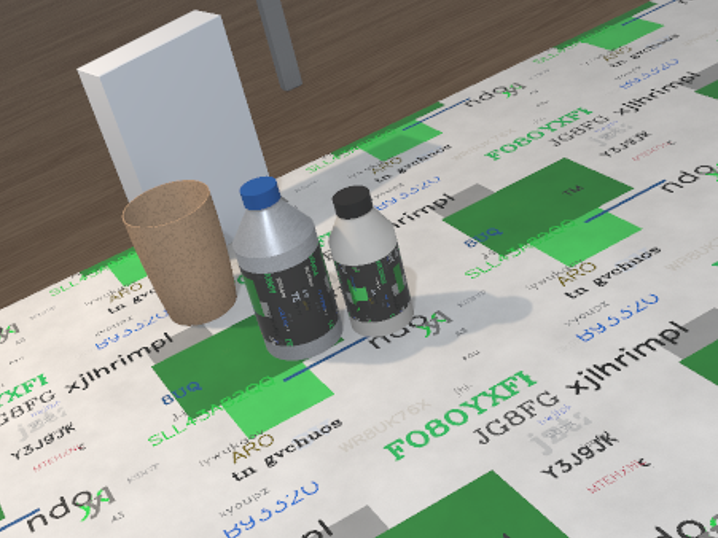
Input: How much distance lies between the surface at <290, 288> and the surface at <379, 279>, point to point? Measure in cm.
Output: 7.2
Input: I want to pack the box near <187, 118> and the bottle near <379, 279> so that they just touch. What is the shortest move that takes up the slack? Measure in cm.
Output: 20.8
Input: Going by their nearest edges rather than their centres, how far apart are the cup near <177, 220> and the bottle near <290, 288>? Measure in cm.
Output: 5.5
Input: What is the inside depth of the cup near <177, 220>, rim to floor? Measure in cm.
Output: 10.6
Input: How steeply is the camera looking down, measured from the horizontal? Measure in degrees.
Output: 31
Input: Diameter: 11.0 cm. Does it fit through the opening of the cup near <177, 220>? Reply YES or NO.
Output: NO
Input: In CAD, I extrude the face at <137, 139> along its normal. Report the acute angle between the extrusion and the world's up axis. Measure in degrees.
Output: 90
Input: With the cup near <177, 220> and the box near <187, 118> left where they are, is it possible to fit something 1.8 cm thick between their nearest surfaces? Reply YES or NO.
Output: YES
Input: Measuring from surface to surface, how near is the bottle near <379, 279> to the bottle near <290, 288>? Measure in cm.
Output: 0.7
